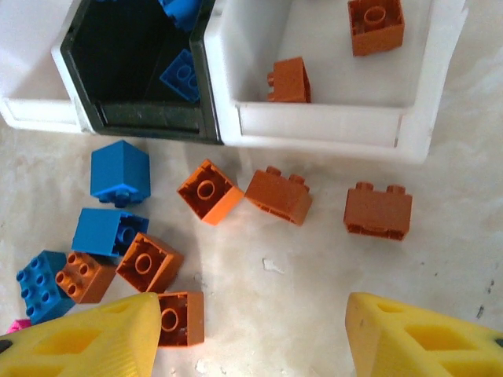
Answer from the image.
Query: For the blue lego at pixel column 119, row 165 to be kept by the crop, which half of the frame should be trimmed off, right or left?
Result: right
Query: If objects were handed over in order from the top of the image to the bottom, which of the orange brick at pixel column 151, row 263 or the blue lego at pixel column 119, row 165 would be handed over last?
Result: the orange brick
Query: If a vertical line through the gripper splits the frame and I delete the piece lacking the orange brick at pixel column 151, row 263, is it the left or right piece that gets deleted?
Result: right
